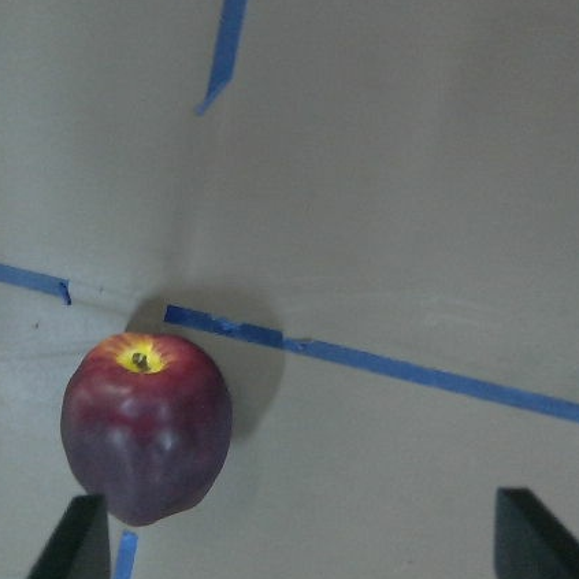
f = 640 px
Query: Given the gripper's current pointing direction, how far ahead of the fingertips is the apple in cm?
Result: 10.5 centimetres.
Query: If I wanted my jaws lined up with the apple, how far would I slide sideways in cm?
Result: Left 5.6 centimetres.
